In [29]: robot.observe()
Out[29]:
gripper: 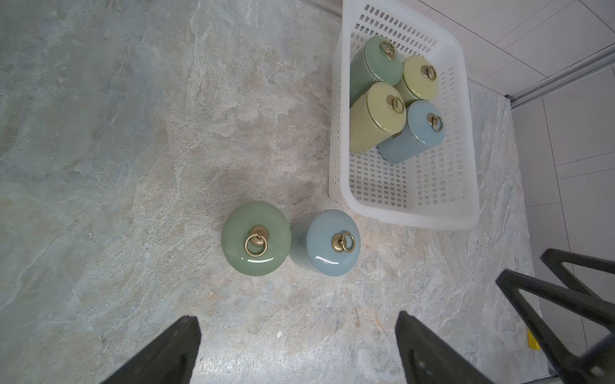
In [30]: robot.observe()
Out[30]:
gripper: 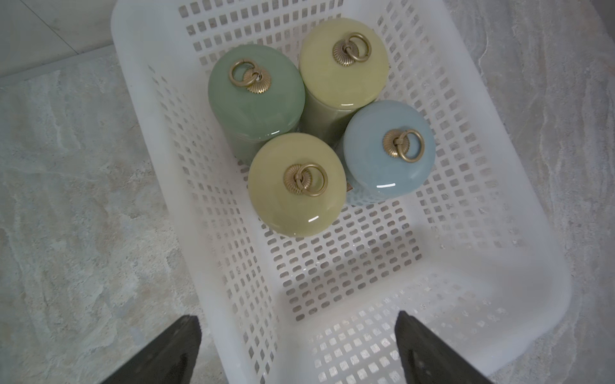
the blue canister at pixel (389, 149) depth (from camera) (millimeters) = 172
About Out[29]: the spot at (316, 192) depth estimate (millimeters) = 367
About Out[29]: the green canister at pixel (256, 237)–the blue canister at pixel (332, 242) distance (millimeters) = 93
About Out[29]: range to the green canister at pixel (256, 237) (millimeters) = 228
